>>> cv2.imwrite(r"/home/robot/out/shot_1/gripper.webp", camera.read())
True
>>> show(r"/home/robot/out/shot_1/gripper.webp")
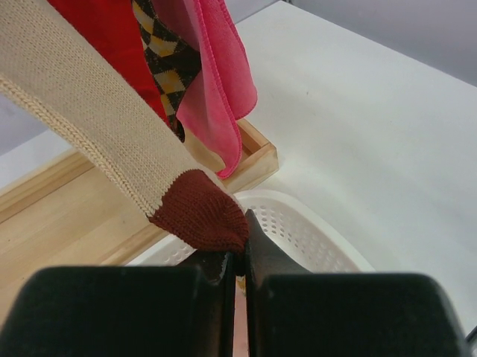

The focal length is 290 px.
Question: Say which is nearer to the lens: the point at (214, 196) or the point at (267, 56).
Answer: Between the point at (214, 196) and the point at (267, 56), the one closer to the camera is the point at (214, 196).

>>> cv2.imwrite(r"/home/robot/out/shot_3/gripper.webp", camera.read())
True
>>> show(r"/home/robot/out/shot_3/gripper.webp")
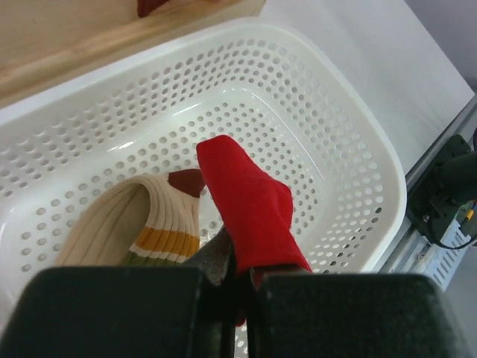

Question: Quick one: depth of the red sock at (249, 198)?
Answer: The red sock at (249, 198) has a depth from the camera of 0.10 m.

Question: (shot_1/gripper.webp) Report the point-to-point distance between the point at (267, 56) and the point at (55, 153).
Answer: Straight-line distance, the point at (267, 56) to the point at (55, 153): 0.47 m.

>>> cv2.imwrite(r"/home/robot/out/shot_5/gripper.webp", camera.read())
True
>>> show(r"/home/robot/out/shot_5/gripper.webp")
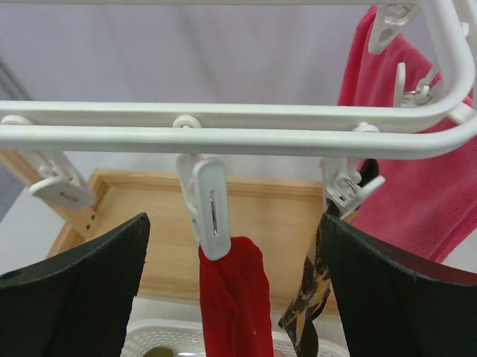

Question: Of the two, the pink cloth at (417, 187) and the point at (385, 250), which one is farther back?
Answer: Between the pink cloth at (417, 187) and the point at (385, 250), the more distant from the lens is the pink cloth at (417, 187).

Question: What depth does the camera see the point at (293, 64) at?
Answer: The distance from the camera to the point at (293, 64) is 0.58 m.

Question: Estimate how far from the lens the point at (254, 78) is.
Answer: The distance between the lens and the point at (254, 78) is 0.62 m.

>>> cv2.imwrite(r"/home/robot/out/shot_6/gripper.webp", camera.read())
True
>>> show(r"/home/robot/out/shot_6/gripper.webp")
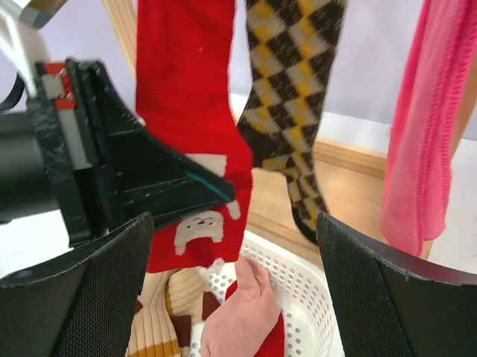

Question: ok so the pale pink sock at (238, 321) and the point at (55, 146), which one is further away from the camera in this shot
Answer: Comparing the pale pink sock at (238, 321) with the point at (55, 146), the object at greater depth is the pale pink sock at (238, 321).

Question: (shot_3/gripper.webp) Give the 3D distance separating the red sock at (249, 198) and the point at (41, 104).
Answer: Going straight from the red sock at (249, 198) to the point at (41, 104) covers 0.16 m.

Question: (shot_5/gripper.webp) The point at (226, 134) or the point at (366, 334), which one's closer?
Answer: The point at (366, 334) and the point at (226, 134) differ in depth, and the closer of them is the point at (366, 334).

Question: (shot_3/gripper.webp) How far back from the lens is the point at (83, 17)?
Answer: The range from the camera to the point at (83, 17) is 0.29 m.

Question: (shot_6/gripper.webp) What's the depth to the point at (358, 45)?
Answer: In camera coordinates, the point at (358, 45) has a depth of 0.60 m.

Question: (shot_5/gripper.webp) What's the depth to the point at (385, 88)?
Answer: From the lens, the point at (385, 88) is about 0.31 m away.

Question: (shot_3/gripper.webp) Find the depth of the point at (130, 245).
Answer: Relative to the camera, the point at (130, 245) sits at a depth of 0.24 m.

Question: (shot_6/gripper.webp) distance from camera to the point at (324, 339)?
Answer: The camera is separated from the point at (324, 339) by 0.32 m.

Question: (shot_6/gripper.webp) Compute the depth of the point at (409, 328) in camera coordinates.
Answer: The estimated depth of the point at (409, 328) from the camera is 0.07 m.

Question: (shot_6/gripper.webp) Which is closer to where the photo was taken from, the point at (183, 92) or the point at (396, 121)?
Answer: Of the two, the point at (183, 92) and the point at (396, 121), the one nearest the camera is the point at (183, 92).

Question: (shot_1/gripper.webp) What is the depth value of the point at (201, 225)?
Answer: The z-distance from the camera to the point at (201, 225) is 0.10 m.

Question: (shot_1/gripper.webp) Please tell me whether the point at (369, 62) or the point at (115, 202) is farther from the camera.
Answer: Of the pair the point at (369, 62) and the point at (115, 202), the one farther out is the point at (369, 62).

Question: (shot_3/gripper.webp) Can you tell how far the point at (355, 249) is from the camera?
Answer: Looking through the camera, the point at (355, 249) is about 0.26 m away.

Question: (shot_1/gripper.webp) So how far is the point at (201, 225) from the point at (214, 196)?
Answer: From the point at (201, 225) to the point at (214, 196) it is 0.01 m.

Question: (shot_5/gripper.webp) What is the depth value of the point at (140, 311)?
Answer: From where the picture was taken, the point at (140, 311) is about 0.48 m away.

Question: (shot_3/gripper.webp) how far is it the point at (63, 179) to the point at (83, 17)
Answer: Going straight from the point at (63, 179) to the point at (83, 17) covers 0.17 m.

